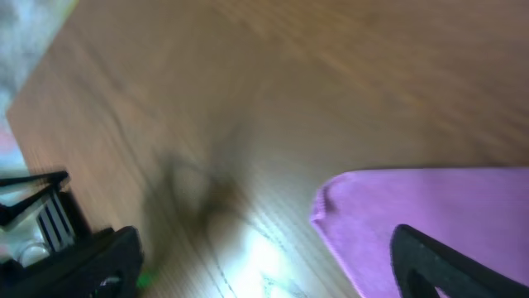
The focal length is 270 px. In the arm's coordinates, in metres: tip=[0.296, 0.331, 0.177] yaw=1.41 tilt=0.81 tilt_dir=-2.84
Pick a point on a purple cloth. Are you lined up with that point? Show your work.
Purple cloth: pixel (464, 205)
Spot straight below the gripper: (344, 232)
Gap right in the image ≈ 0.099 m
Gap up in the image ≈ 0.022 m
Image right, in the arm's axes = (cos(yaw), sin(yaw)) = (cos(1.41), sin(1.41)) = (0.160, 0.987)
Image up, in the arm's axes = (-sin(yaw), cos(yaw)) = (-0.987, 0.160)
Move = gap right · image right + gap up · image up = 0.099 · (0.160, 0.987) + 0.022 · (-0.987, 0.160) = (-0.006, 0.101) m
New position = tip + move = (0.296, 0.331) + (-0.006, 0.101) = (0.290, 0.432) m
Distance to move = √((-0.006)² + 0.101²) = 0.101 m
Lined up (within 0.02 m)? 0.101 ≥ 0.02, so no
